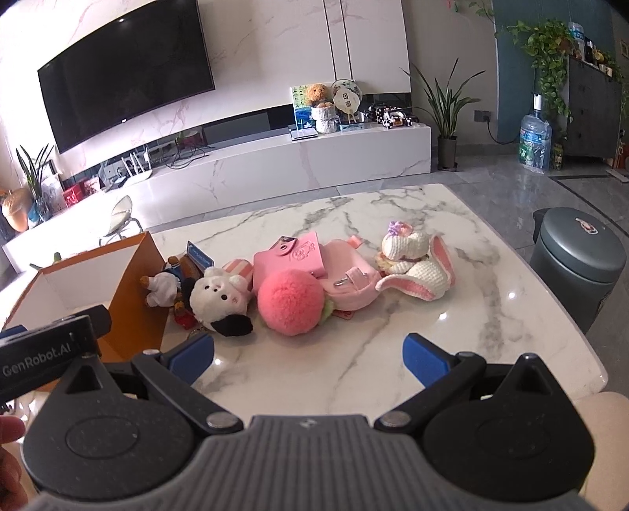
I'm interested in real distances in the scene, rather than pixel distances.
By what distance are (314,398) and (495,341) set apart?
0.756 ft

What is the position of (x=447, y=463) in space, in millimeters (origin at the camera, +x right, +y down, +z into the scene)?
(25, 36, 40)

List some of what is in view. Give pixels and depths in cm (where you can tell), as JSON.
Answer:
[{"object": "grey-green round bin", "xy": [578, 255]}, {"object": "cream-and-pink crocheted rabbit", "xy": [412, 263], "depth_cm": 37.6}, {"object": "white grey-veined marble table", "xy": [367, 357], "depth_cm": 32.5}]

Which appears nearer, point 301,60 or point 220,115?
point 301,60

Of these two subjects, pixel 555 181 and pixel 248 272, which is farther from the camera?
pixel 555 181

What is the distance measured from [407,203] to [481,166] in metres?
1.613

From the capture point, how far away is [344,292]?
35.5 centimetres

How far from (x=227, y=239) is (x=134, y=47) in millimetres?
1539

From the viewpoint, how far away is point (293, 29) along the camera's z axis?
1.304 meters

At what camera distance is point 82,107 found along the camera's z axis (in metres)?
1.225

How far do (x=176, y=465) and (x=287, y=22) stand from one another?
189.8 cm

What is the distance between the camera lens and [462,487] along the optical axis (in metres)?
0.034

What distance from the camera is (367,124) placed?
163.0cm

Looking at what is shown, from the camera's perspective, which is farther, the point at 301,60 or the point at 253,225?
the point at 301,60

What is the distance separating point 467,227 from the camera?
1.638 feet

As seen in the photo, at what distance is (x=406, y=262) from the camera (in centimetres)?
37.6

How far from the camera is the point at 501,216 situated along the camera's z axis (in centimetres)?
123.9

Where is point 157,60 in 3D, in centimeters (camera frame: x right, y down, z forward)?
(-85.9, -114.7, 119.0)
